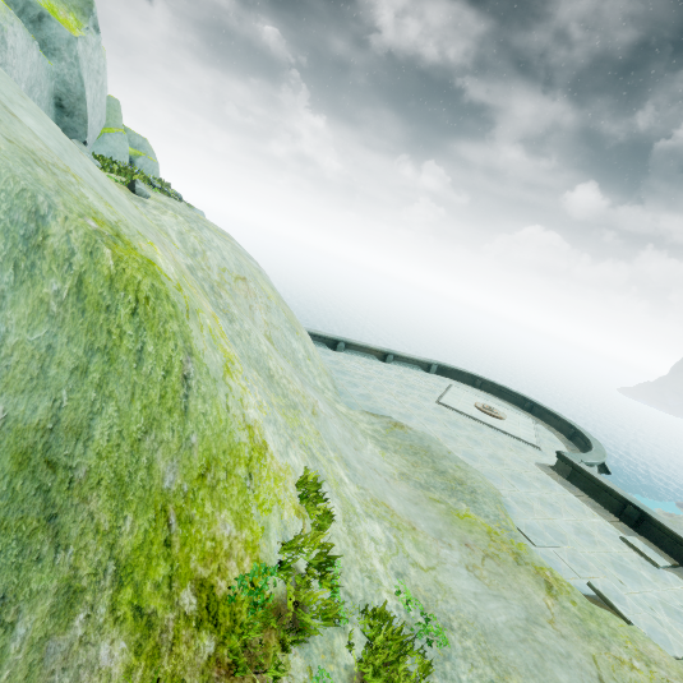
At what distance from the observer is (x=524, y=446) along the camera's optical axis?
65.6 feet

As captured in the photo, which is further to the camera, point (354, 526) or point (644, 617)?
point (644, 617)

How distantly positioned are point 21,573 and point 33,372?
1670mm

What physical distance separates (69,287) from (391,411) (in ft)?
51.6

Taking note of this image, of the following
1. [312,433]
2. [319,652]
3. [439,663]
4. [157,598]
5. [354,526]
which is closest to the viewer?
[157,598]

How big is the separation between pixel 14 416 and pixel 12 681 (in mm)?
2060

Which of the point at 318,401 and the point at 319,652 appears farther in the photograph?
the point at 318,401

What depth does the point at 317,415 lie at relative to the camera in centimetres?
1007

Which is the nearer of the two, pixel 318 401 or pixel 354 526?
pixel 354 526

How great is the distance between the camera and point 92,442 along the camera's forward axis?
12.4 feet

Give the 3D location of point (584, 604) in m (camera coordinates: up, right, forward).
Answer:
(-5.90, 5.44, 8.64)

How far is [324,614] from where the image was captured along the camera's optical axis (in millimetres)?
5288

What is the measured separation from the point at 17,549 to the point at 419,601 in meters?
6.06

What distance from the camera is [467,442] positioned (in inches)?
701

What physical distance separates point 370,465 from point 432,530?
233 centimetres

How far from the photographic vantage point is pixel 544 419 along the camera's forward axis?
26.5 metres

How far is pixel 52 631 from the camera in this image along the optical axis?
3268 millimetres

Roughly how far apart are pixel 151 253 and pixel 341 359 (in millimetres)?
19596

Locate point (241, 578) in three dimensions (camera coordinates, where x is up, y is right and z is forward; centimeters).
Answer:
(-274, -114, 454)

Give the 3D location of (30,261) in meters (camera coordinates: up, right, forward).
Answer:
(0.68, -2.68, 3.64)

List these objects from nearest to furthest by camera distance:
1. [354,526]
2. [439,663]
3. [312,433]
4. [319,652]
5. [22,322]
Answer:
[22,322], [319,652], [439,663], [354,526], [312,433]

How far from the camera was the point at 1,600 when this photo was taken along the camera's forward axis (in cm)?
321

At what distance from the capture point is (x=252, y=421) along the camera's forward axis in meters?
5.66
